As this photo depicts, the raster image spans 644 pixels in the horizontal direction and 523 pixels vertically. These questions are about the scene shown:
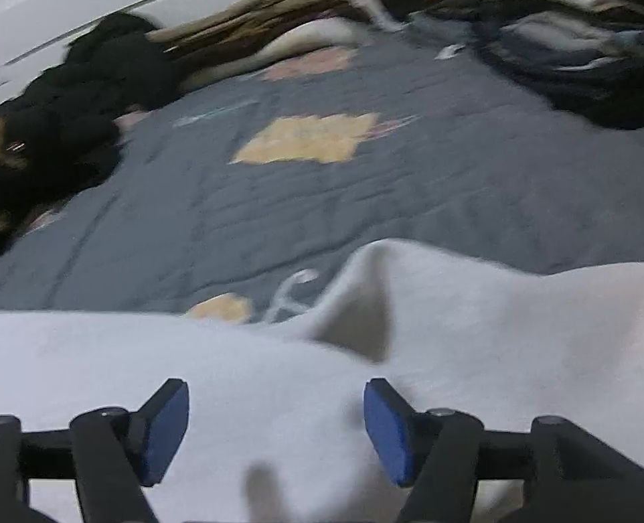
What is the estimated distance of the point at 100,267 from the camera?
1.700ft

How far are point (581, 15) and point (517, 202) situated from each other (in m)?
0.324

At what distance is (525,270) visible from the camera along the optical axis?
0.339 m

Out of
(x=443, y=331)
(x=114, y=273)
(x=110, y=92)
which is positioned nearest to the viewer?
(x=443, y=331)

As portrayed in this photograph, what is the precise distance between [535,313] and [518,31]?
2.035ft

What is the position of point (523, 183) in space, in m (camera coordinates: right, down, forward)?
(0.193, -0.074, 0.443)

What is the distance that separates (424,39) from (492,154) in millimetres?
688

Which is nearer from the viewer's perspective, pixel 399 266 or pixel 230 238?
pixel 399 266

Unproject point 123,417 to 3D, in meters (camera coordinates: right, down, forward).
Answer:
(-0.039, 0.031, 0.090)

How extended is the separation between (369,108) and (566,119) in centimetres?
32.8

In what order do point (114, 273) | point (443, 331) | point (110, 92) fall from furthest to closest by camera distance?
point (110, 92) > point (114, 273) > point (443, 331)

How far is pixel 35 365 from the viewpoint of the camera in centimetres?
25.8

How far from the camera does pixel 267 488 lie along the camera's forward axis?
0.160m

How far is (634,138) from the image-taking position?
47.0cm

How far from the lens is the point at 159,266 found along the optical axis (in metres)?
0.484

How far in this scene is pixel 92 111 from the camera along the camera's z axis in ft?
3.936

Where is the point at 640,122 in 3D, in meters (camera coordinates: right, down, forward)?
(0.383, -0.165, 0.488)

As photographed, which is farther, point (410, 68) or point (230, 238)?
point (410, 68)

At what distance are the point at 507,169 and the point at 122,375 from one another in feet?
1.340

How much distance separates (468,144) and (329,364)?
43.6 cm

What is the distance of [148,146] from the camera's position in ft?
2.877

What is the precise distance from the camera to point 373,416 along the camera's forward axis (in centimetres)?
11.9

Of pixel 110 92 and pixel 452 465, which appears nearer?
pixel 452 465
